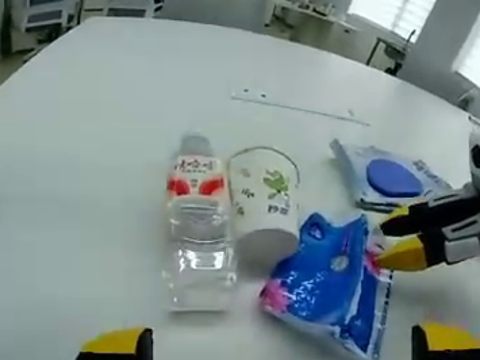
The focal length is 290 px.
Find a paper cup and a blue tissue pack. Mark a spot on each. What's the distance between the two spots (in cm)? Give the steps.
Paper cup: at (264, 175), depth ≈ 23.2 cm
Blue tissue pack: at (326, 290), depth ≈ 23.1 cm
Offset in the image plane ≈ 10.9 cm
Depth offset = 23.2 - 23.1 = 0.1 cm
Straight-line distance = sqrt(offset in the image plane^2 + depth offset^2) = sqrt(10.9^2 + 0.1^2) = 10.9 cm
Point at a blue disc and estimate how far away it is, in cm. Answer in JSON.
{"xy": [392, 180], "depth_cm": 40.0}
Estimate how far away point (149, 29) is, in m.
0.644
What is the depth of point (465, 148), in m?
0.776
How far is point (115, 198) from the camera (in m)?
0.238
